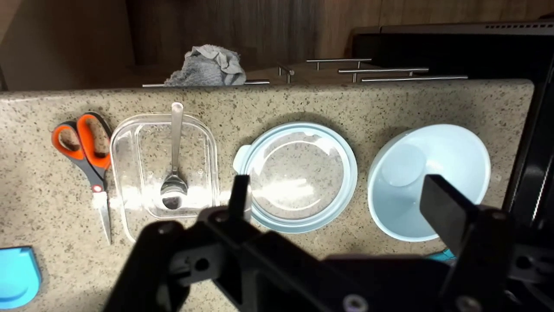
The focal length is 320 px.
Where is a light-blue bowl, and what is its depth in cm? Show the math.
Location: (455, 147)
Edges: (374, 220), (478, 136)
Apparent span = sqrt((478 - 374)^2 + (220 - 136)^2) = 134 px
Physical span: about 18.2 cm
Depth = focal length * physical span / apparent span = 320 * 18.2 / 134 = 43.5 cm
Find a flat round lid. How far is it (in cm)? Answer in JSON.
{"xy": [353, 171], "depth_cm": 50.3}
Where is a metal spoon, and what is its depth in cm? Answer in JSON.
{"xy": [175, 143], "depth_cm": 41.7}
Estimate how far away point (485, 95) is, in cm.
50.3
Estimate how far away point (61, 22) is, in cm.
62.0
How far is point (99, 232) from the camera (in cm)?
48.5
